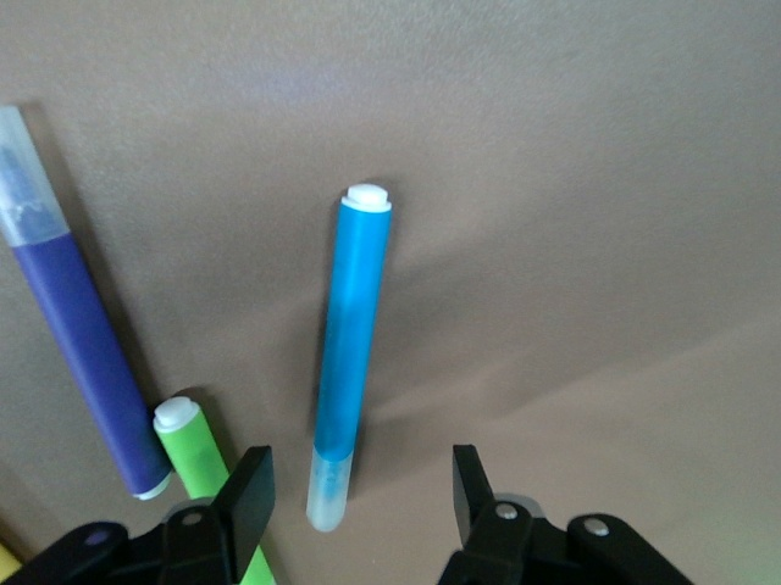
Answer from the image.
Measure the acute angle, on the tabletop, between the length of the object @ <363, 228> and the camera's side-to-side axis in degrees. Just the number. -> 81
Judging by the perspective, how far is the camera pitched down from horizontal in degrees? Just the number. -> 67
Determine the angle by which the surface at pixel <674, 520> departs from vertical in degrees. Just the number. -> 90
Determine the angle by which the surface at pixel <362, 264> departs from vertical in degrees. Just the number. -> 78
